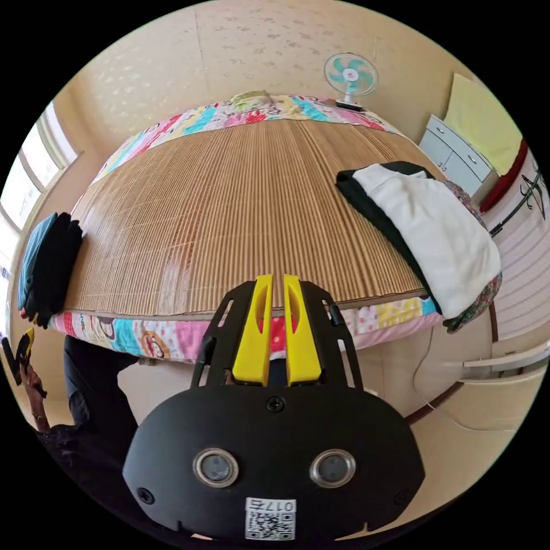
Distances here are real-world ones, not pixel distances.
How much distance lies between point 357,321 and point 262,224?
0.251m

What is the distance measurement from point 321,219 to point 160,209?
40.7cm

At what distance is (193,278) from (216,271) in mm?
46

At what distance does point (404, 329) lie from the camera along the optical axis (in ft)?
0.813

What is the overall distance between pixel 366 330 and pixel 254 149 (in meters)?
0.587

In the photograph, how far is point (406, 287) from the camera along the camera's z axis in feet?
0.836

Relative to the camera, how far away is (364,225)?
30.8cm

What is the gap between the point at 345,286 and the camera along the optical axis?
259mm

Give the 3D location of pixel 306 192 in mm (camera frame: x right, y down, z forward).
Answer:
(74, -209, 342)

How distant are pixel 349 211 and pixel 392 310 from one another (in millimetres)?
230

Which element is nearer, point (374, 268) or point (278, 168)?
point (374, 268)

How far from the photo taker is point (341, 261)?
276 millimetres

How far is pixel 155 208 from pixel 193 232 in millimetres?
190

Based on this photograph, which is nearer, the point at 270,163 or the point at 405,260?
the point at 405,260

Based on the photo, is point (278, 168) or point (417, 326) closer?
point (417, 326)

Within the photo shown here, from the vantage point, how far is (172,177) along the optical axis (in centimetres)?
39.5

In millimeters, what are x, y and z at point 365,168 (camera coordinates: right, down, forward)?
(222, -278, 303)

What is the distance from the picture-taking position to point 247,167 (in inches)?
15.14

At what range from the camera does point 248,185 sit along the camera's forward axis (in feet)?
1.158

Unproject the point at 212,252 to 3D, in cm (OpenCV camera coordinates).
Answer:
(-11.9, -5.4, 28.8)

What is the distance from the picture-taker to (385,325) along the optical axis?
0.785ft
